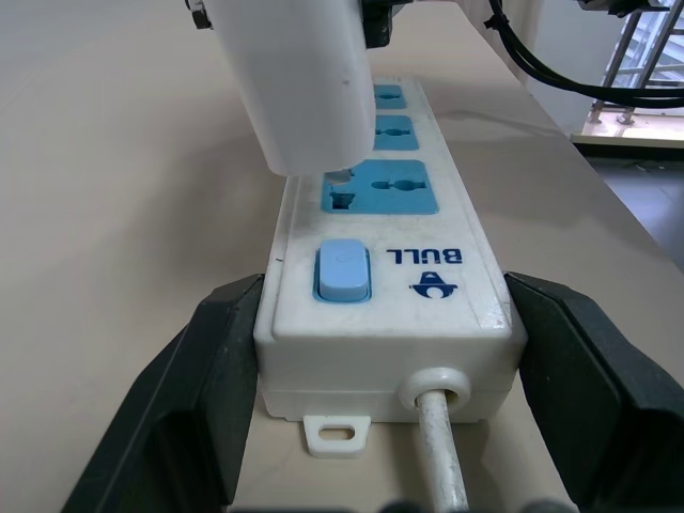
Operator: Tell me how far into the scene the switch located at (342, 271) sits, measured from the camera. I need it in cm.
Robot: 9.3 centimeters
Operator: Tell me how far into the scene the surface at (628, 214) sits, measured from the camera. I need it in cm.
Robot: 18.2 centimeters
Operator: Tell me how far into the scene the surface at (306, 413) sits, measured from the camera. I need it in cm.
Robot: 10.1 centimeters
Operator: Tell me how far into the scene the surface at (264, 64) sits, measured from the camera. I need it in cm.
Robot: 6.8 centimeters
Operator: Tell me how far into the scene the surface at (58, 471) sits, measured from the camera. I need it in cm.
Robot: 9.4 centimeters
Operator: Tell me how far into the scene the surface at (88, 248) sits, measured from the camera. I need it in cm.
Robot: 14.8 centimeters
